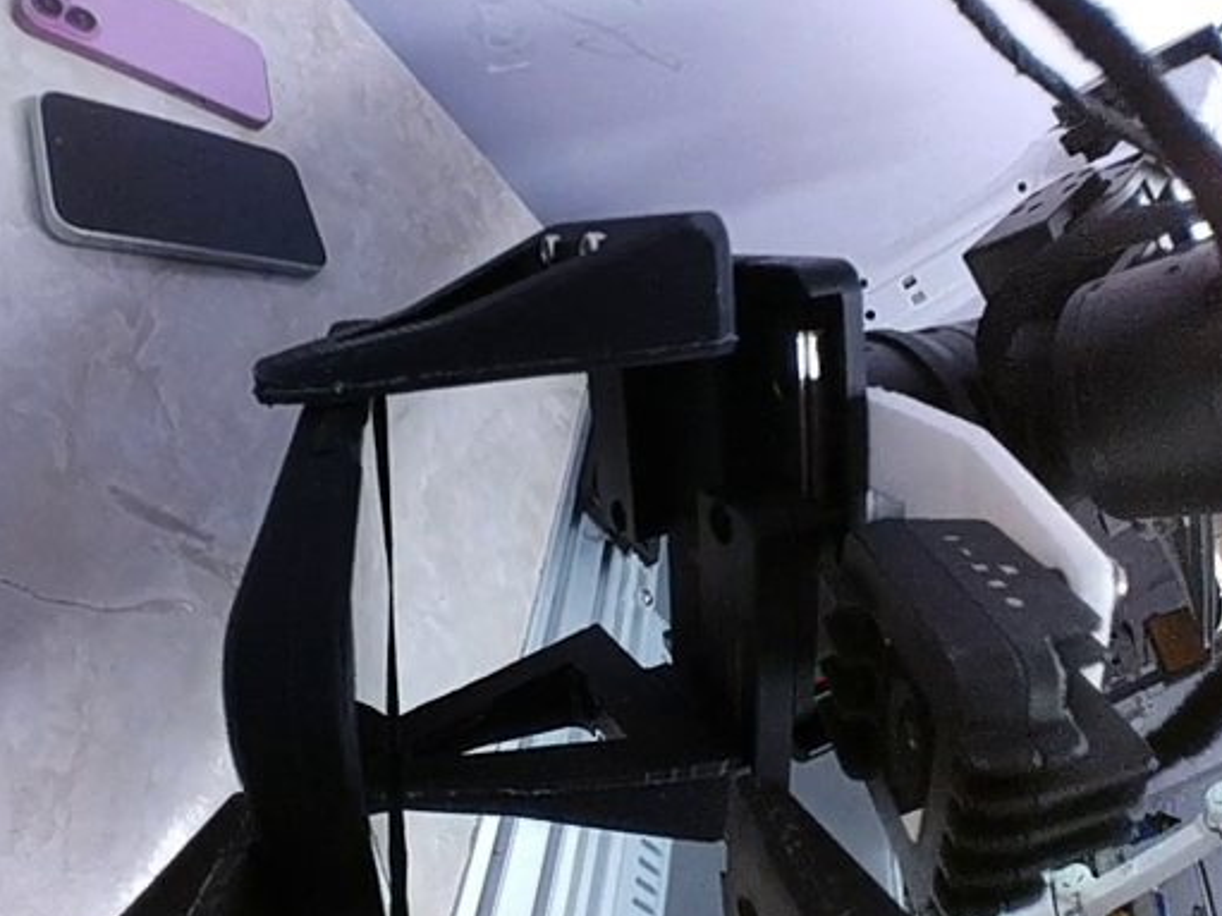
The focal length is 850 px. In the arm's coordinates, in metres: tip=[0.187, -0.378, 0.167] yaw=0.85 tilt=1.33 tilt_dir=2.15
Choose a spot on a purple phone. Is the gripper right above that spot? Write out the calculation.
Purple phone: at (75, 3)
Spot straight below the gripper: (54, 899)
Gap right in the picture ≈ -0.128 m (as if seen from straight overhead; perspective puts the point's pixel right of the landing spot)
Gap up in the picture ≈ 0.334 m
Picture right, in the arm's axes = (cos(yaw), sin(yaw)) = (cos(0.85), sin(0.85)) = (0.660, 0.751)
Picture up, in the arm's axes = (-sin(yaw), cos(yaw)) = (-0.751, 0.660)
Move = gap right × picture right + gap up × picture up = -0.128 × (0.660, 0.751) + 0.334 × (-0.751, 0.660) = (-0.335, 0.124) m
Target = tip + move = (0.187, -0.378) + (-0.335, 0.124) = (-0.148, -0.254) m
Distance to move = √((-0.335)² + 0.124²) = 0.357 m
Lined up (within 0.02 m)? 0.357 ≥ 0.02, so no
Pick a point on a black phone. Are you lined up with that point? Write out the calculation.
Black phone: at (135, 182)
Spot straight below the gripper: (54, 899)
Gap right in the picture ≈ -0.055 m (as if seen from straight overhead; perspective puts the point's pixel right of the landing spot)
Gap up in the picture ≈ 0.251 m
Picture right, in the arm's axes = (cos(yaw), sin(yaw)) = (cos(0.85), sin(0.85)) = (0.660, 0.751)
Picture up, in the arm's axes = (-sin(yaw), cos(yaw)) = (-0.751, 0.660)
Move = gap right × picture right + gap up × picture up = -0.055 × (0.660, 0.751) + 0.251 × (-0.751, 0.660) = (-0.225, 0.124) m
Target = tip + move = (0.187, -0.378) + (-0.225, 0.124) = (-0.038, -0.254) m
Distance to move = √((-0.225)² + 0.124²) = 0.257 m
Lined up (within 0.02 m)? 0.257 ≥ 0.02, so no
